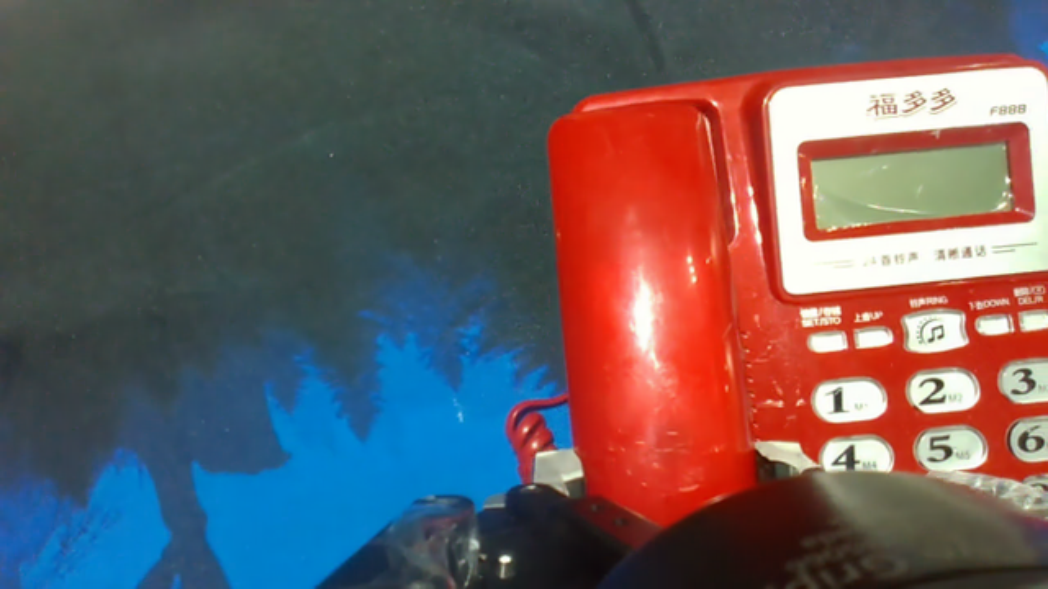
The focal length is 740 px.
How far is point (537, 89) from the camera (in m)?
0.31
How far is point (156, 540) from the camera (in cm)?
27.3
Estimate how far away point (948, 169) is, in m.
0.24
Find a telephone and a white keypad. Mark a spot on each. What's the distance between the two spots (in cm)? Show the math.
Telephone: at (803, 206), depth ~ 24.2 cm
White keypad: at (940, 390), depth ~ 23.9 cm
Gap in the image plane ~ 7.3 cm
Depth gap = 24.2 - 23.9 = 0.3 cm
Distance = sqrt(gap in the image plane**2 + depth gap**2) = sqrt(7.3**2 + 0.3**2) = 7.3 cm
